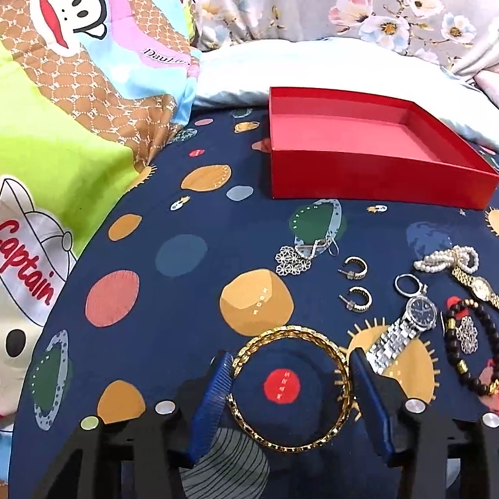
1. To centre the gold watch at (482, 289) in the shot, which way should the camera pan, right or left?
right
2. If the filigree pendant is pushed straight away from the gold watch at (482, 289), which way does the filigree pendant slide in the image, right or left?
left
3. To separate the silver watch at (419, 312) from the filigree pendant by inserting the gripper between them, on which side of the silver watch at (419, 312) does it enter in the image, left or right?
left
